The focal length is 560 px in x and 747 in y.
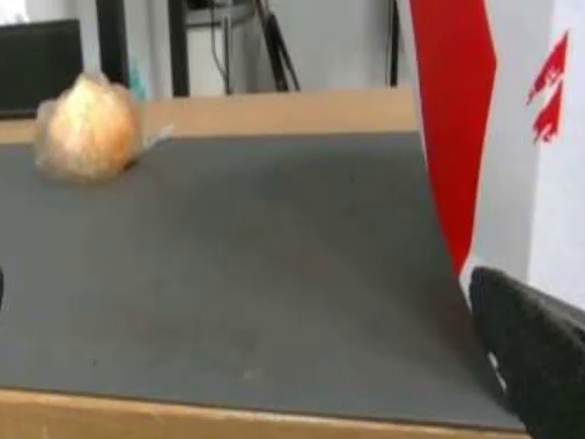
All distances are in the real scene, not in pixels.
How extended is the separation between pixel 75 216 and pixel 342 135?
0.304 m

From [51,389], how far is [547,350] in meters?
0.194

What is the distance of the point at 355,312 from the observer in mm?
291

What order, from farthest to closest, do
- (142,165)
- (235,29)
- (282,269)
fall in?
(235,29), (142,165), (282,269)

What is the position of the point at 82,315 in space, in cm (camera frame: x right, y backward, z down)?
(-11.2, -28.7, 3.9)

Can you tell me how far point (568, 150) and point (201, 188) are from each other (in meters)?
0.316

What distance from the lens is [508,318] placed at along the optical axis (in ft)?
0.397

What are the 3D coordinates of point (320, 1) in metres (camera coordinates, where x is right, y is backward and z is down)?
(0.129, -3.065, -0.838)

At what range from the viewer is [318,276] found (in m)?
0.329

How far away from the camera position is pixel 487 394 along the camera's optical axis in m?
0.236

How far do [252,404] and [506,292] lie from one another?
0.414 ft

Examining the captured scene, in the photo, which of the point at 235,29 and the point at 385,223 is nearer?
the point at 385,223

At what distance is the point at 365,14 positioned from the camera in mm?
3061

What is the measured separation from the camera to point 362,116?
711 millimetres

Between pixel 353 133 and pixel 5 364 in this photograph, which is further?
pixel 353 133

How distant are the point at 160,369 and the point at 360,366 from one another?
88mm

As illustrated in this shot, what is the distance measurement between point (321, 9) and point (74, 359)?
296.0cm

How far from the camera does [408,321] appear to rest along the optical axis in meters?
0.284

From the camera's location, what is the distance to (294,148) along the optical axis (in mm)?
574

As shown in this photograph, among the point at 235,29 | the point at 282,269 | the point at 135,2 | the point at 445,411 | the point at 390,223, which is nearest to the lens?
the point at 445,411

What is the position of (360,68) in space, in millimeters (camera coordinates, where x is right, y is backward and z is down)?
(337, -3132, -586)

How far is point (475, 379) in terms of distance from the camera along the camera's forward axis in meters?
0.243
